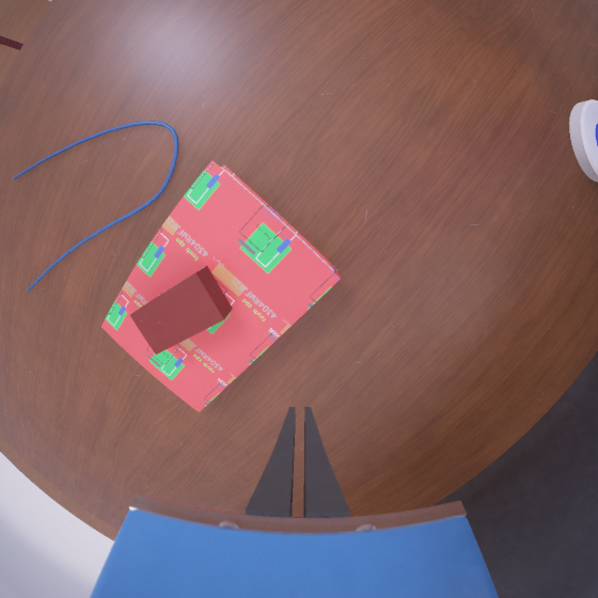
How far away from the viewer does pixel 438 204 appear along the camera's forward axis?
208 mm

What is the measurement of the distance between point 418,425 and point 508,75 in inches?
14.38

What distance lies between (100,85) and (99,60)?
0.033 m

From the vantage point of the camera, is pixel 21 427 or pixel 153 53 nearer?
pixel 153 53

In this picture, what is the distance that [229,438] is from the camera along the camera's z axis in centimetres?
29.7

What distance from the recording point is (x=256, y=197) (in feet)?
0.701

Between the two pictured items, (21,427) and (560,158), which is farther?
(21,427)

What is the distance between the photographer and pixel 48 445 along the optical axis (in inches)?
14.03

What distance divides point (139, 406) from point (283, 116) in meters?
0.331

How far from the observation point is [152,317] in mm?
196

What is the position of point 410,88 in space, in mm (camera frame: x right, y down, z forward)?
(88, -167, 179)

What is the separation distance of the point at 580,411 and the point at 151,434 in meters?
0.615

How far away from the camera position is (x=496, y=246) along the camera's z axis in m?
0.215

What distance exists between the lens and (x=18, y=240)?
23.3 cm

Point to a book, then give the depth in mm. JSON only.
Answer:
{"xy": [244, 272], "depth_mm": 205}

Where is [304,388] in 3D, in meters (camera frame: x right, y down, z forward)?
(0.006, 0.084, 0.268)

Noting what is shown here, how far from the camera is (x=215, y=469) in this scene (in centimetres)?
31.9

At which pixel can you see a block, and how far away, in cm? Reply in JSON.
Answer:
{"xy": [183, 311], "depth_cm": 19.3}

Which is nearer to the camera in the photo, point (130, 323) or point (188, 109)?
point (188, 109)
